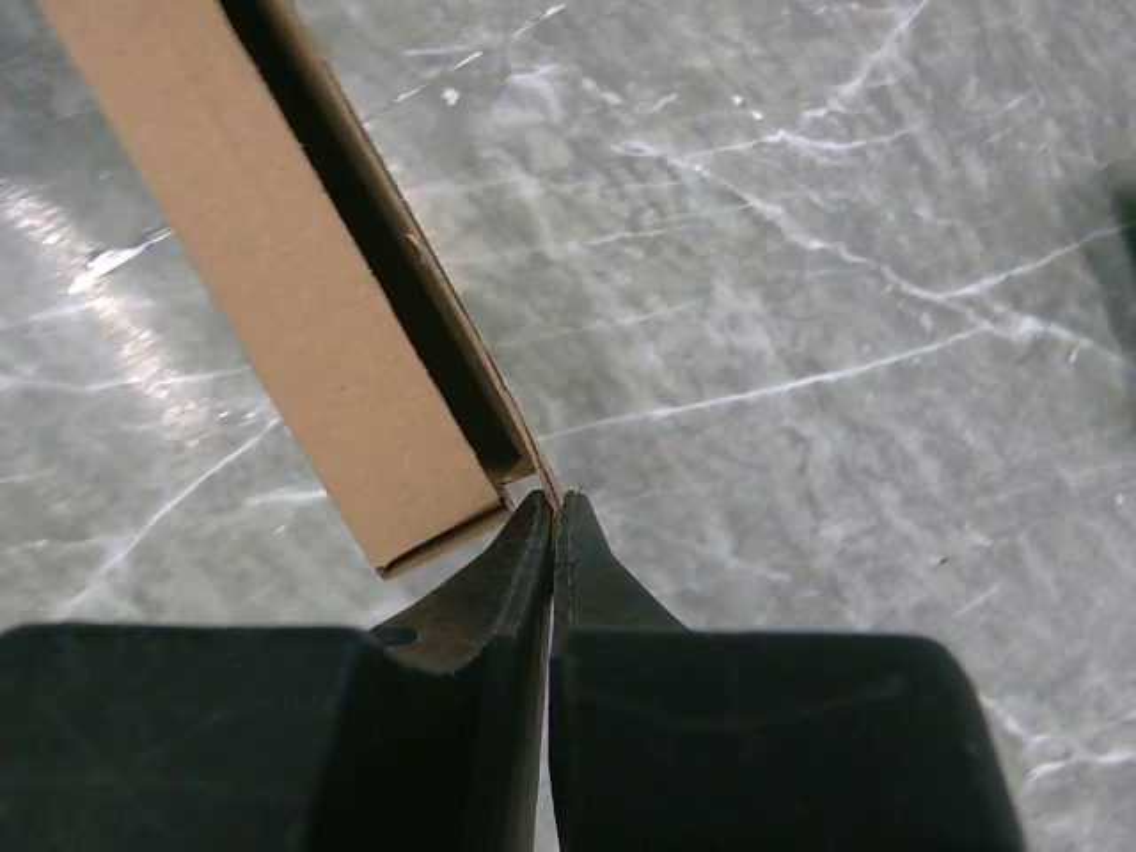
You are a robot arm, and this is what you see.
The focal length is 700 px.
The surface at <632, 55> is 0 millimeters above the table.
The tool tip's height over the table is 133 millimeters.
